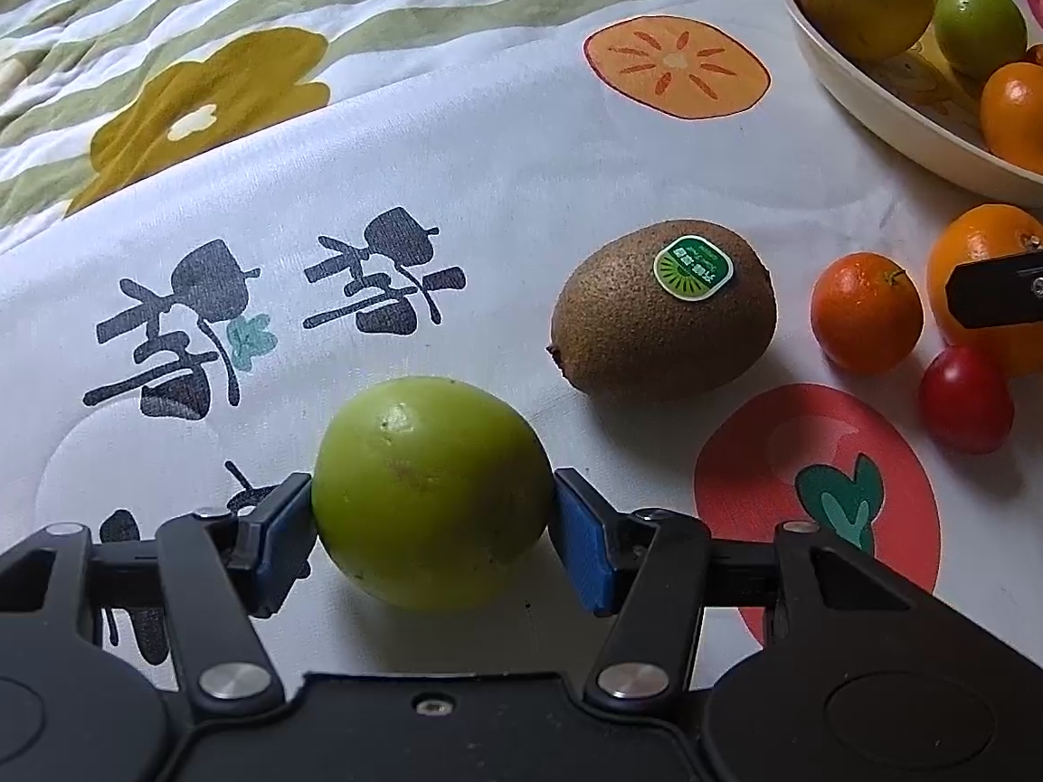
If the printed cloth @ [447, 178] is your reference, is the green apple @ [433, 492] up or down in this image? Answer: Down
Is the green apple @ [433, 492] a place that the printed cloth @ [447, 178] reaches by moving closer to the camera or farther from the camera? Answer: Closer
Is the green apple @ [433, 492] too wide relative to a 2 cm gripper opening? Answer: Yes
